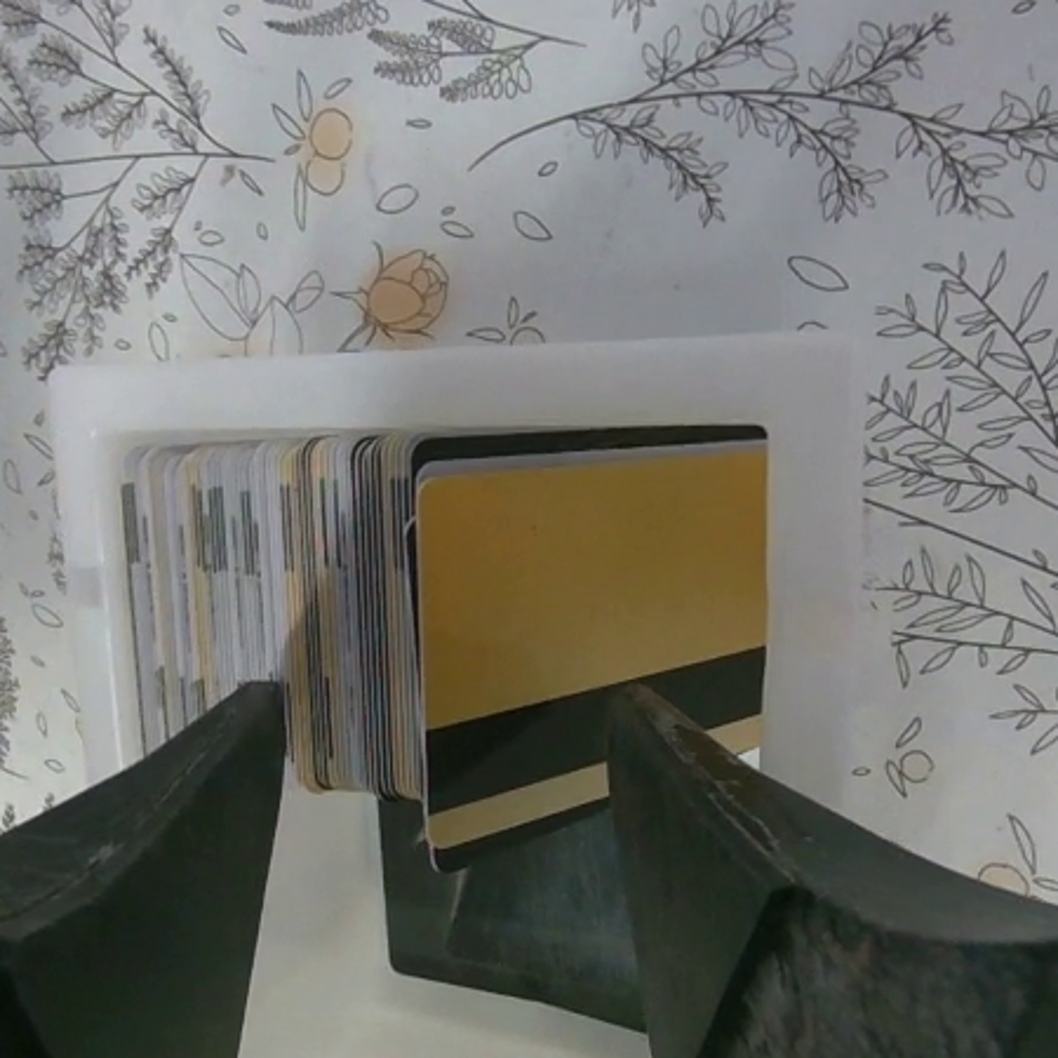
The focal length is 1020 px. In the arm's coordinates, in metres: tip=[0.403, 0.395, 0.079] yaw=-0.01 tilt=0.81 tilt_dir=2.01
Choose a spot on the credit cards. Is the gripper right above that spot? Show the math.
Credit cards: at (252, 591)
Where the gripper would land: (443, 700)
Error right in the picture: about -0.029 m
Error up in the picture: about 0.016 m
Picture right, in the arm's axes = (cos(yaw), sin(yaw)) = (cos(-0.01), sin(-0.01)) = (1.000, -0.010)
Picture up, in the arm's axes = (-sin(yaw), cos(yaw)) = (0.010, 1.000)
Move = error right * picture right + error up * picture up = -0.029 * (1.000, -0.010) + 0.016 * (0.010, 1.000) = (-0.029, 0.016) m
Target = tip + move = (0.403, 0.395) + (-0.029, 0.016) = (0.374, 0.411) m
Length of the move = sqrt((-0.029)^2 + 0.016^2) = 0.033 m
Lined up (within 0.02 m)? 0.033 >= 0.02, so no
